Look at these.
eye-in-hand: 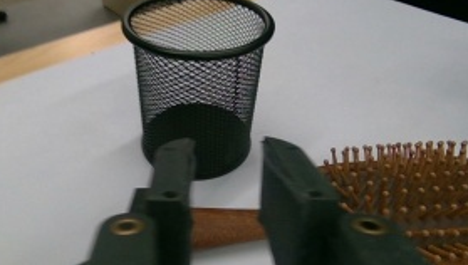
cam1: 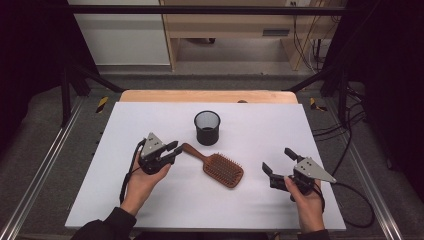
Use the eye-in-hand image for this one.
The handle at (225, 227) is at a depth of 8.1 in.
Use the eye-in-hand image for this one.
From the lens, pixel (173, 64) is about 7.6 in away.
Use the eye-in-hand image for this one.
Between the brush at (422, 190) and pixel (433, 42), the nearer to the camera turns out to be the brush at (422, 190).
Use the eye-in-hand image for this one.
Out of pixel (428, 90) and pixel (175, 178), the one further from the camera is pixel (428, 90).
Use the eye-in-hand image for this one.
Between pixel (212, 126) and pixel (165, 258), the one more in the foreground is pixel (165, 258).
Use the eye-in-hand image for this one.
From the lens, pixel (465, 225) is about 8.4 in away.
